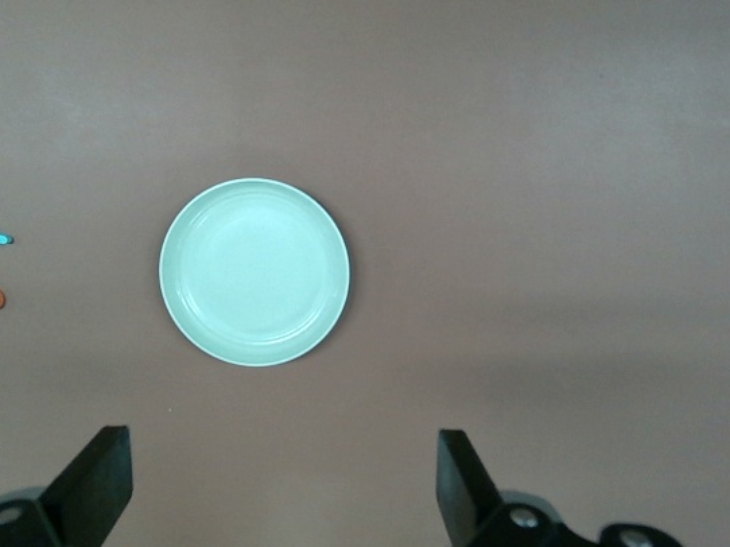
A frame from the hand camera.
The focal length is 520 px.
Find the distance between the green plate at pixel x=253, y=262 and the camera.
~56.5 cm

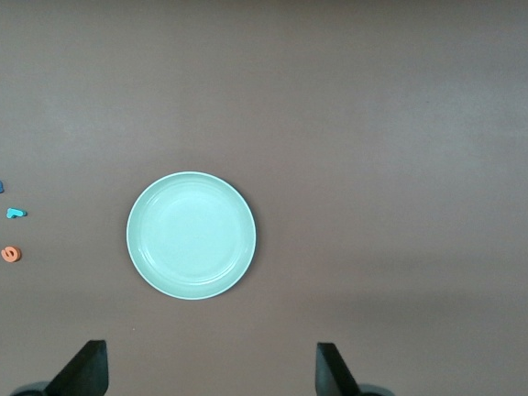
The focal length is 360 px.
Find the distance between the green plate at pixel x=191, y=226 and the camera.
~56.5 cm

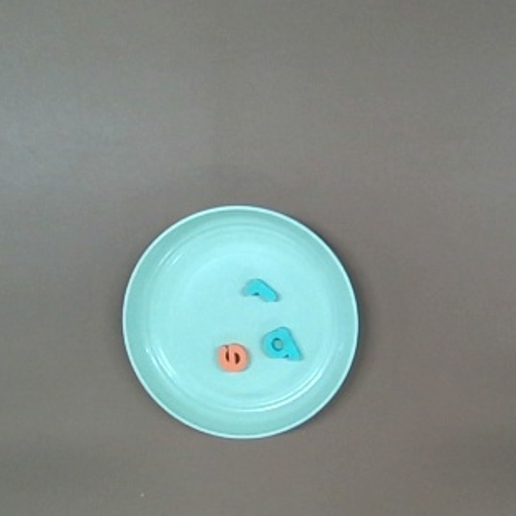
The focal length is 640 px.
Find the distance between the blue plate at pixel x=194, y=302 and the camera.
~56.1 cm

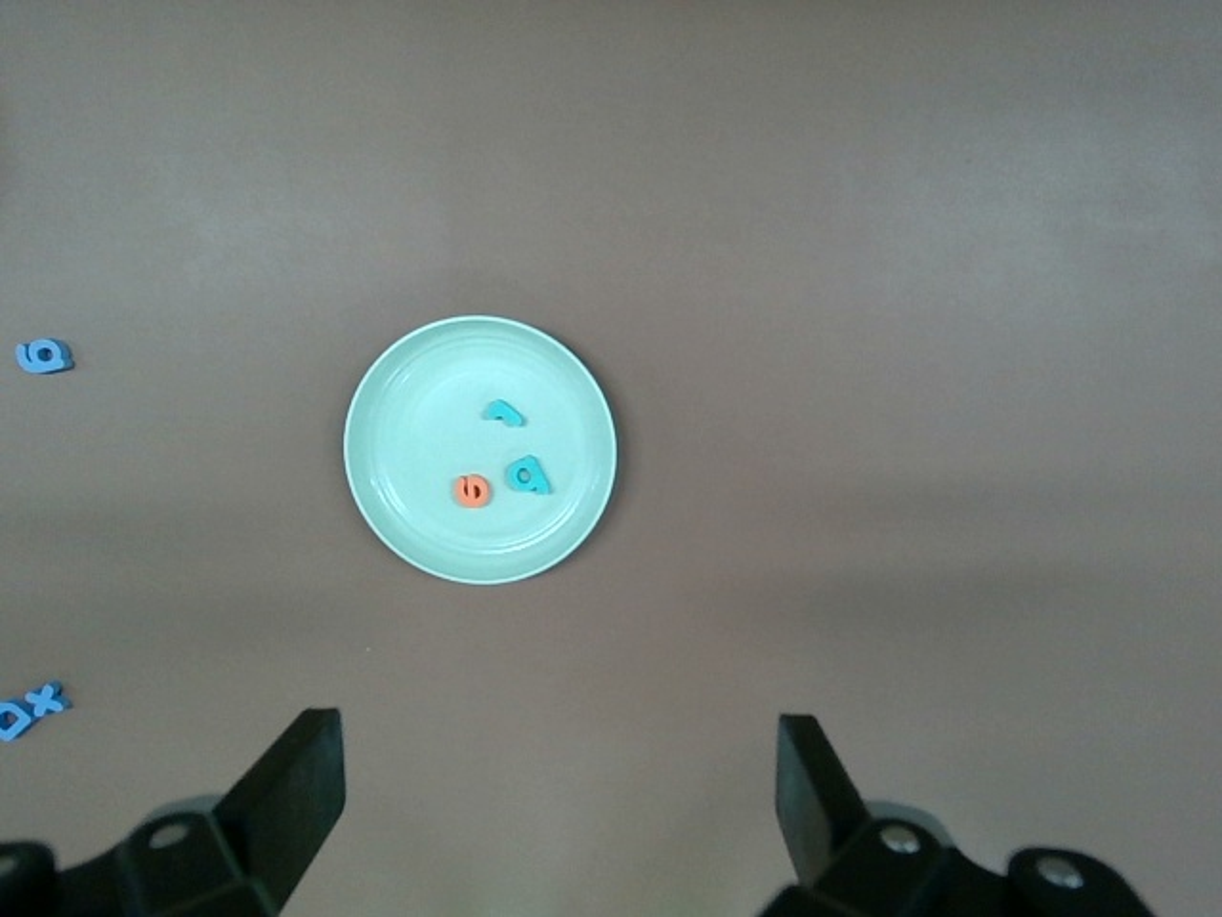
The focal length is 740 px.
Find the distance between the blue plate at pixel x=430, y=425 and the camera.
~55.8 cm

